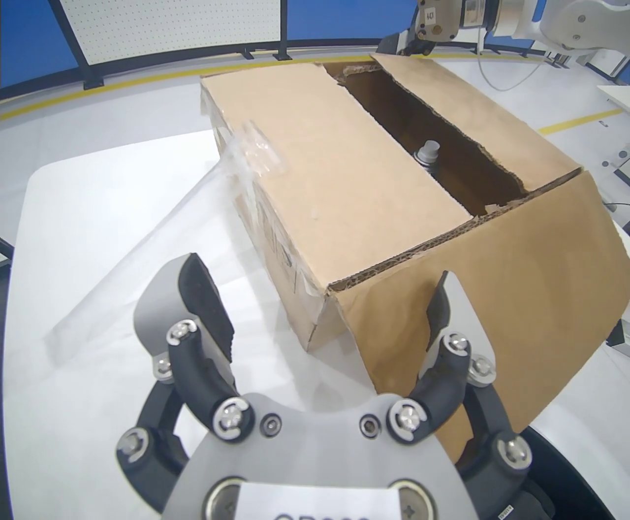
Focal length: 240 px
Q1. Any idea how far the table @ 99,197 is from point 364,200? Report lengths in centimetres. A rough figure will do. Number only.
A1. 39

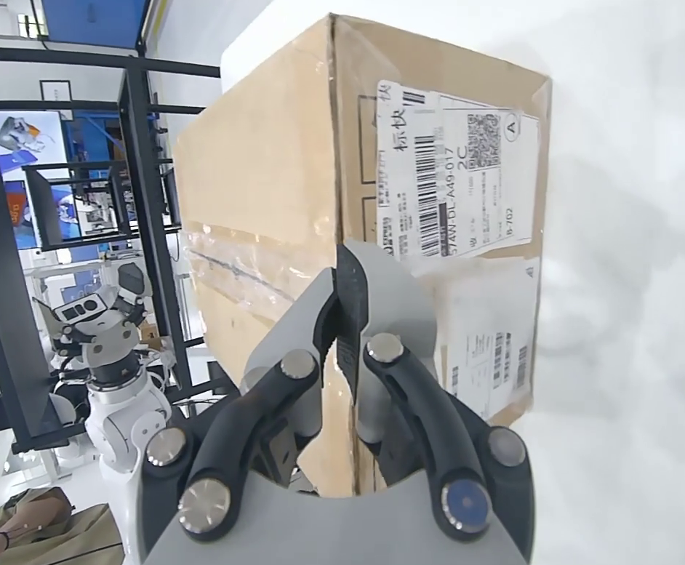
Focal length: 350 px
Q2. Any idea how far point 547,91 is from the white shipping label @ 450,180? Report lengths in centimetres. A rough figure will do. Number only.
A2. 11

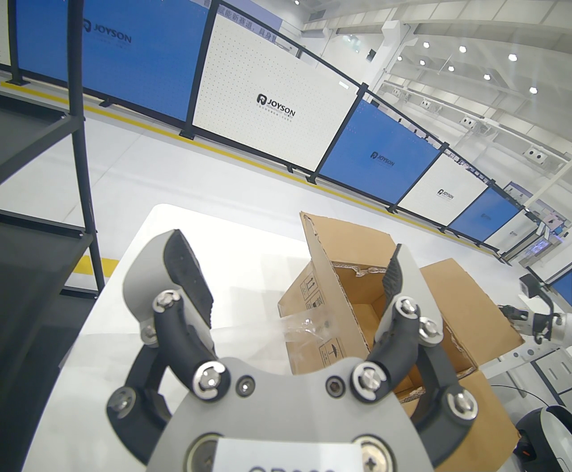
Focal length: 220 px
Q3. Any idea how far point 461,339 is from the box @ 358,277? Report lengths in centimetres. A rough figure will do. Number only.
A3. 23

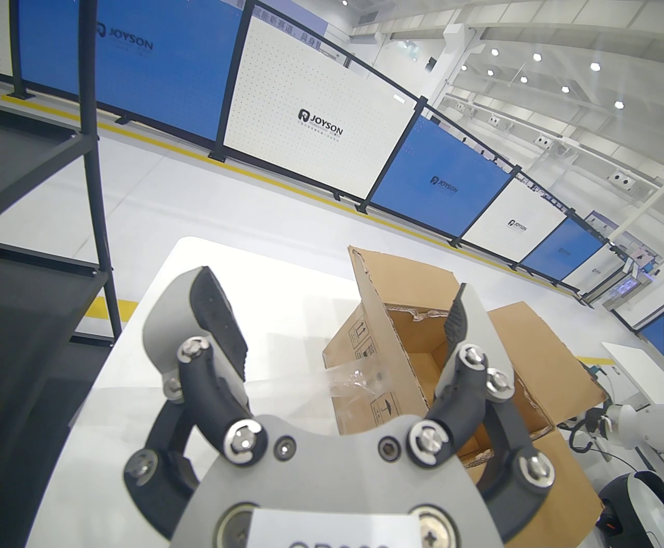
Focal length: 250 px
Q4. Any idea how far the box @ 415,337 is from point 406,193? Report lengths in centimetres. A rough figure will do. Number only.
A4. 237

